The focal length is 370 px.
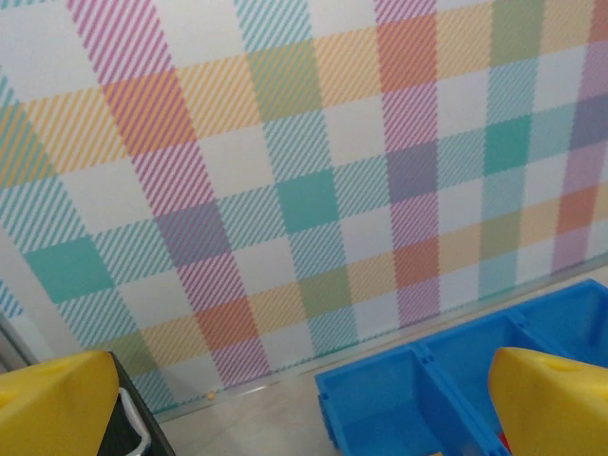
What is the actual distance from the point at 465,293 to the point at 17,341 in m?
0.767

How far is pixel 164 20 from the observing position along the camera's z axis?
0.421 m

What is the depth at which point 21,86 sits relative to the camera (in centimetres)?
41.2

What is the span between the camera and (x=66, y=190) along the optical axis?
1.539 feet

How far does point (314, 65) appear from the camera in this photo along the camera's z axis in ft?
1.590

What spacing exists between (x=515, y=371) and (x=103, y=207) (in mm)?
514

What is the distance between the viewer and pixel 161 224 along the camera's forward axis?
1.708 feet

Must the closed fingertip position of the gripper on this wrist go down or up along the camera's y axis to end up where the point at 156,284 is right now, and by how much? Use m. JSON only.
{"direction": "down", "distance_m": 0.048}

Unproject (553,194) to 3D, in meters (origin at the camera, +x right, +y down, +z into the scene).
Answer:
(0.478, -0.066, 0.692)

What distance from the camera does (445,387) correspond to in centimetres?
46.3

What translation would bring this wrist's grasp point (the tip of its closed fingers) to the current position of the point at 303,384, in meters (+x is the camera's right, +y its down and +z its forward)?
(0.008, 0.234, 0.552)

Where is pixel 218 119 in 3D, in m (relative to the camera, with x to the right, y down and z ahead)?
(-0.103, -0.142, 0.482)

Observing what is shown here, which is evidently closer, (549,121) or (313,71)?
(313,71)

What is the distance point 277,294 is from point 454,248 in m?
0.335

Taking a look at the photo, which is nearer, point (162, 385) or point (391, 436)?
point (391, 436)

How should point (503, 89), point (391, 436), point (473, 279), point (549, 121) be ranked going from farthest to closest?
point (473, 279), point (549, 121), point (503, 89), point (391, 436)

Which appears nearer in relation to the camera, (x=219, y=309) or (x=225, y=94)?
(x=225, y=94)

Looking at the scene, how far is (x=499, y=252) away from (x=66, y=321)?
75.6cm

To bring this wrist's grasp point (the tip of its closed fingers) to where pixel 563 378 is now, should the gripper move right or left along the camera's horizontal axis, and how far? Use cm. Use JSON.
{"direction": "right", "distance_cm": 5.1}

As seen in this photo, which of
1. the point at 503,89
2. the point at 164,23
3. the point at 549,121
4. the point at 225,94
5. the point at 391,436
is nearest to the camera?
the point at 164,23

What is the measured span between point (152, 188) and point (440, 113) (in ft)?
1.416

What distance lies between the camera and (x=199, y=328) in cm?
61.1

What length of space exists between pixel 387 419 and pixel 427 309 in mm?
248

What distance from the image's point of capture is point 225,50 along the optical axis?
1.478 feet

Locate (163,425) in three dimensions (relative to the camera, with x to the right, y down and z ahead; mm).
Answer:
(-225, 327, 618)

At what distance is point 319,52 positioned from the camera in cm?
48.0

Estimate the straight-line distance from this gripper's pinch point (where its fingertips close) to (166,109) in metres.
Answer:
0.443
